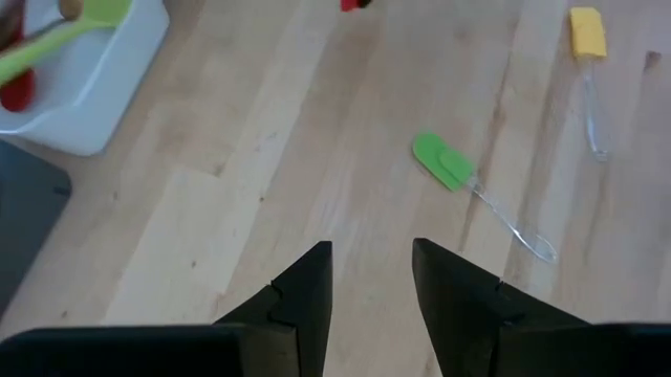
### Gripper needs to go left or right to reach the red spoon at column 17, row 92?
Left.

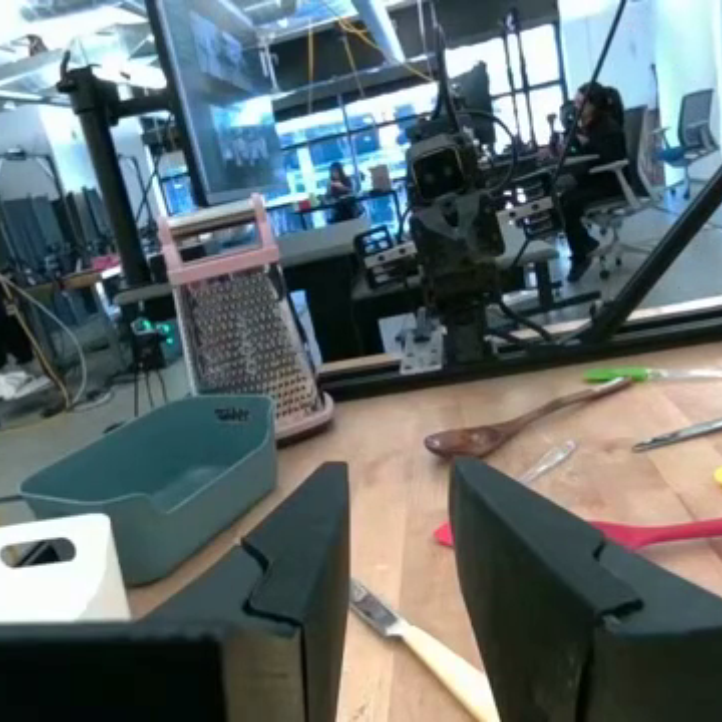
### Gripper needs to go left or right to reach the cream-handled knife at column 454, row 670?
Right.

